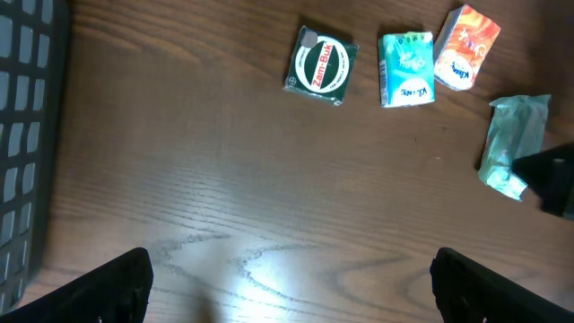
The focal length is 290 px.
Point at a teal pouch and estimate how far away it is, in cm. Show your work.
Location: (515, 138)
Endpoints: (505, 193), (521, 95)
Span in pixels = sqrt((521 - 505)**2 + (193 - 95)**2) = 99 px
Real span ~ 11.8 cm
Distance from the camera = focal length * real span / span in pixels = 290 * 11.8 / 99 = 34.6 cm
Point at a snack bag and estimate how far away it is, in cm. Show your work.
Location: (469, 32)
Endpoints: (438, 36), (483, 58)
Span in pixels = sqrt((483 - 438)**2 + (58 - 36)**2) = 50 px
Real span ~ 5.4 cm
Distance from the camera = focal length * real span / span in pixels = 290 * 5.4 / 50 = 31.3 cm
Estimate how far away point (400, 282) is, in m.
0.367
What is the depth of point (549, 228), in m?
0.383
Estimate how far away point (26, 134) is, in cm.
25.3
